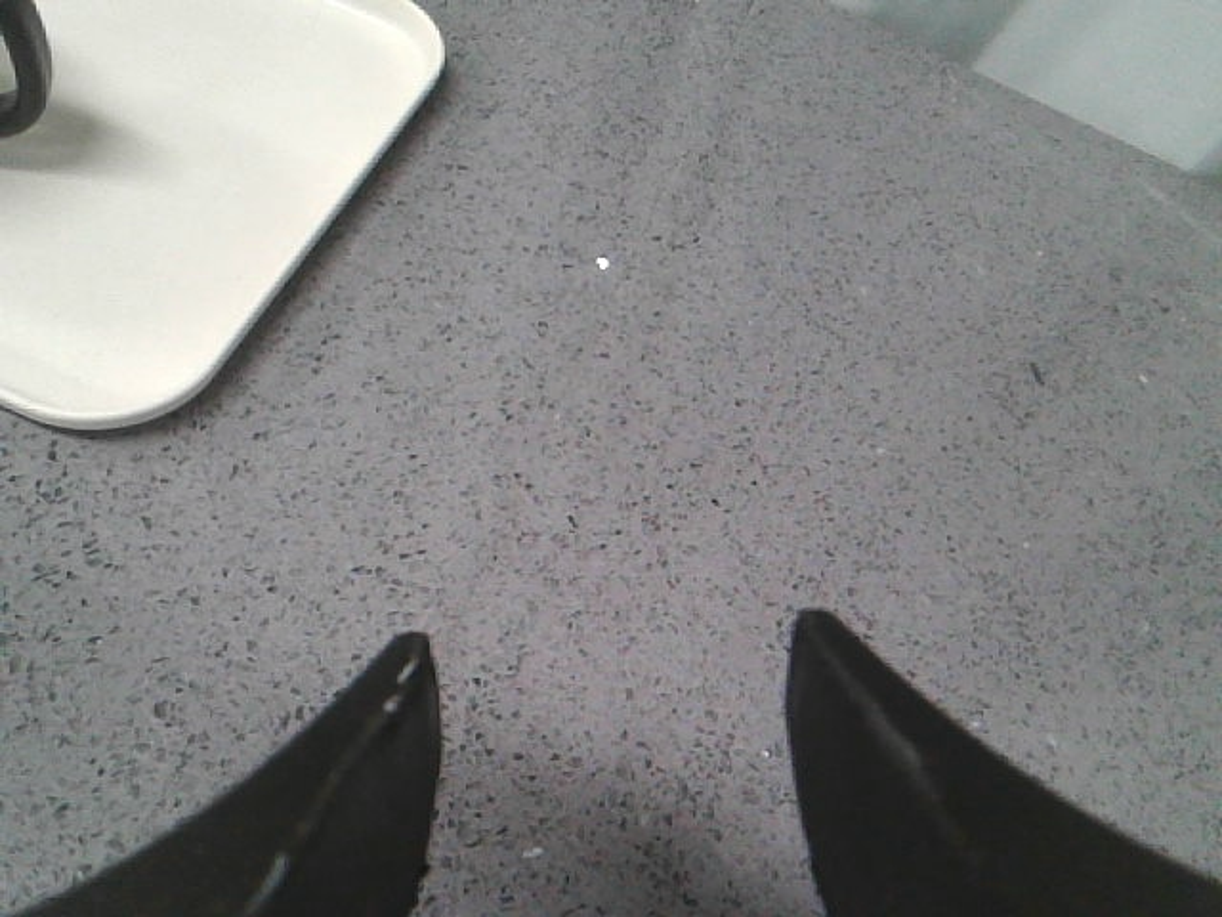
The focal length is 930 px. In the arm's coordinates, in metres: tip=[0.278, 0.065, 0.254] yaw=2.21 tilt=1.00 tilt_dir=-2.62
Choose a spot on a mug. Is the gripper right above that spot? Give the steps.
Mug: at (23, 33)
Spot straight below the gripper: (526, 907)
Offset right in the picture ≈ -0.152 m
Offset up in the picture ≈ 0.205 m
Picture right, in the arm's axes = (cos(yaw), sin(yaw)) = (cos(2.21), sin(2.21)) = (-0.597, 0.803)
Picture up, in the arm's axes = (-sin(yaw), cos(yaw)) = (-0.803, -0.597)
Move = offset right × picture right + offset up × picture up = -0.152 × (-0.597, 0.803) + 0.205 × (-0.803, -0.597) = (-0.074, -0.244) m
Target = tip + move = (0.278, 0.065) + (-0.074, -0.244) = (0.204, -0.179) m
Length of the move = √((-0.074)² + (-0.244)²) = 0.255 m
Lined up (within 0.02 m)? 0.255 ≥ 0.02, so no
